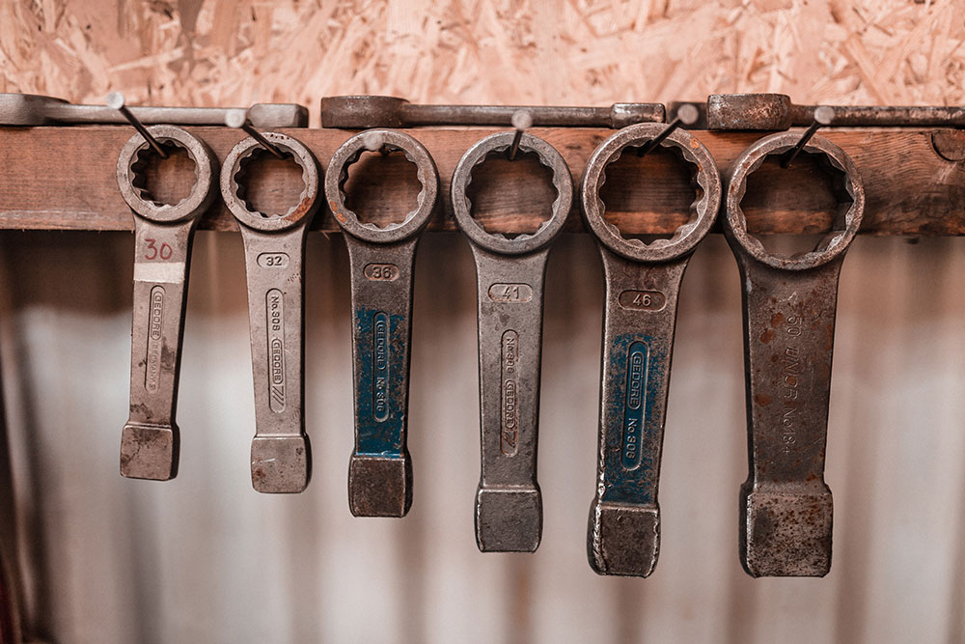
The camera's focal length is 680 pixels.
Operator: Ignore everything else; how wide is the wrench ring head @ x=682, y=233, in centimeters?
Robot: 7.3 centimeters
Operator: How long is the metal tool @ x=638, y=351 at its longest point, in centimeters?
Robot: 24.0 centimeters
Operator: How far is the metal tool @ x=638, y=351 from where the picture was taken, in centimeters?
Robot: 37.0 centimeters
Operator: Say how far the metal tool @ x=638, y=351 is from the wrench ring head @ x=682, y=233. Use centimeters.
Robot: 6.7 centimeters
